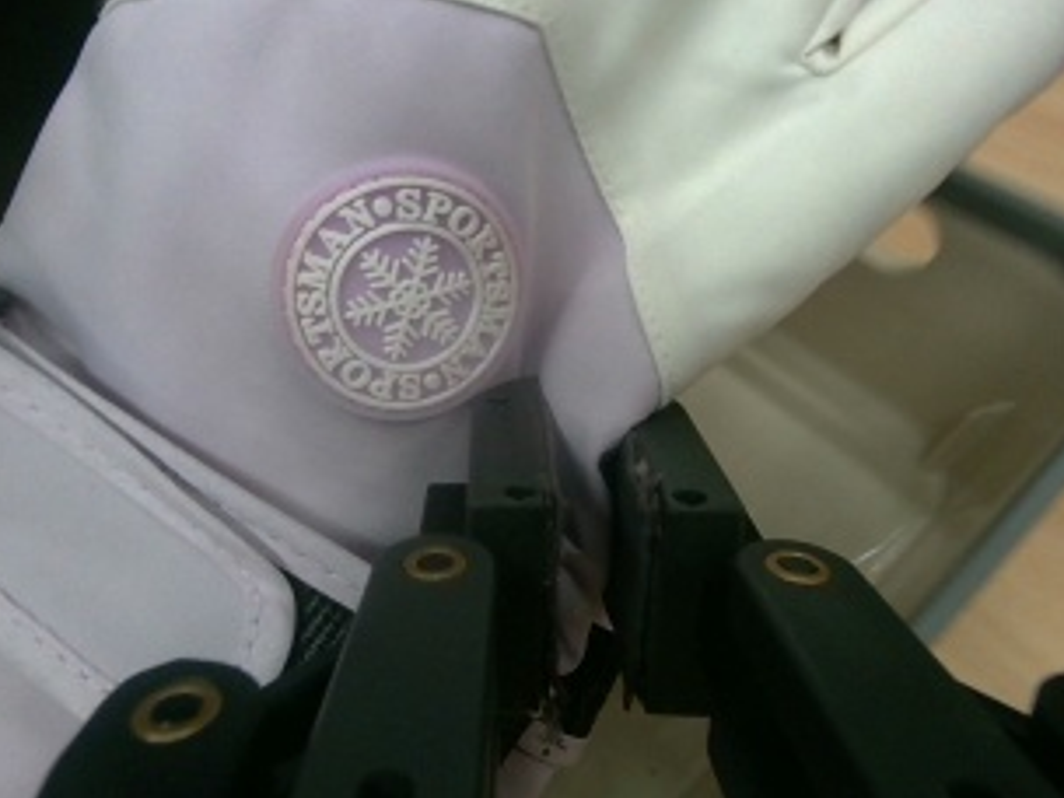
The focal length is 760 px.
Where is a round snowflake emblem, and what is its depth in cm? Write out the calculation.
Pixel: (400, 274)
Edges: (400, 176), (400, 414)
Apparent span = 414 - 176 = 238 px
Physical span: about 3.0 cm
Depth = focal length * physical span / apparent span = 760 * 3.0 / 238 = 9.6 cm
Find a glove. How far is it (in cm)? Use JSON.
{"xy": [379, 201], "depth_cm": 9.3}
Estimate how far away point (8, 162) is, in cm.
93.6
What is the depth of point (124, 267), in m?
0.096
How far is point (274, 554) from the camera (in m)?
0.092
